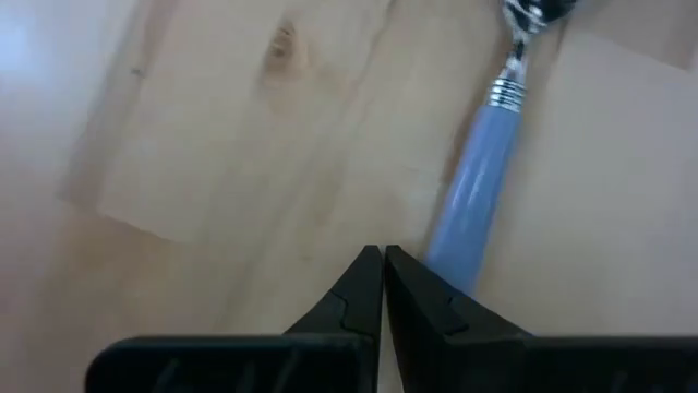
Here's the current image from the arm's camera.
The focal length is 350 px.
From the lens, the spot at pixel (240, 186) is about 10.2 centimeters away.
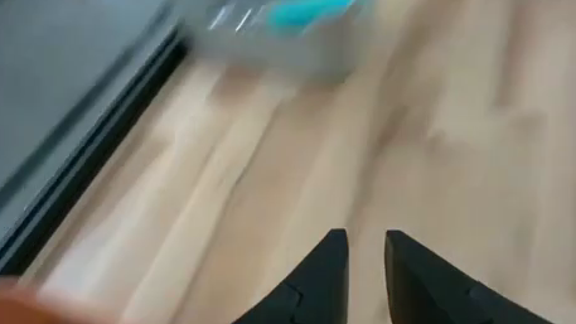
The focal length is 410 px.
From the lens, the spot at pixel (195, 162) is about 37.6 centimeters away.
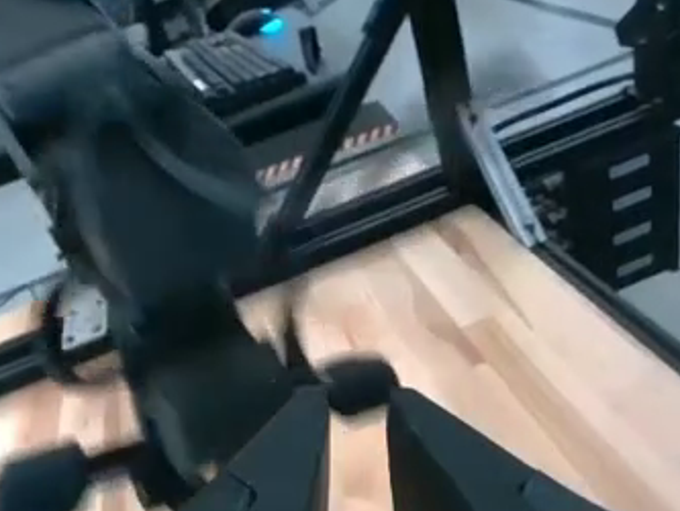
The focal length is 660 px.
From the lens, the spot at pixel (143, 199) is about 22.4 centimeters away.
